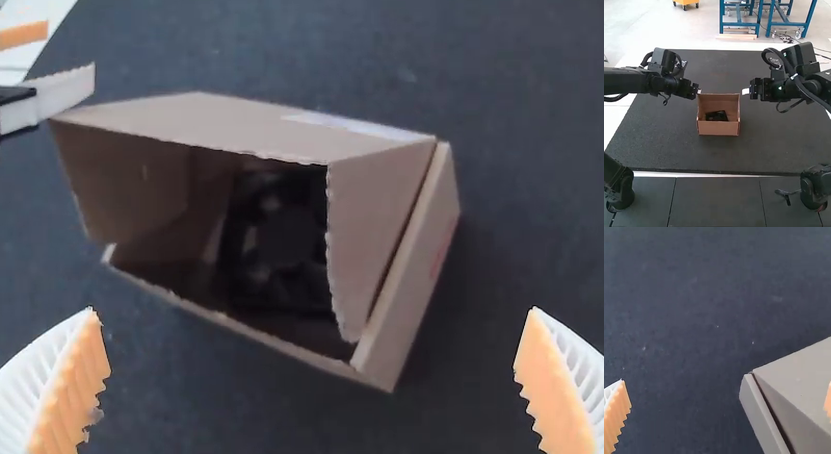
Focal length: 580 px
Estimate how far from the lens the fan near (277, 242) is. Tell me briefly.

It's about 14.7 inches away.

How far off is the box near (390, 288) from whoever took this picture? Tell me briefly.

Roughly 10.6 inches from the viewpoint.

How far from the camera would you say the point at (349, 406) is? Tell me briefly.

Somewhere near 13.3 inches.

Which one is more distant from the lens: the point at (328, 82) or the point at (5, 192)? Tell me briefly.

The point at (5, 192) lies farther out.

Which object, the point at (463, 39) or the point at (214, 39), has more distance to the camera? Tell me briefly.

The point at (214, 39) sits farther back.

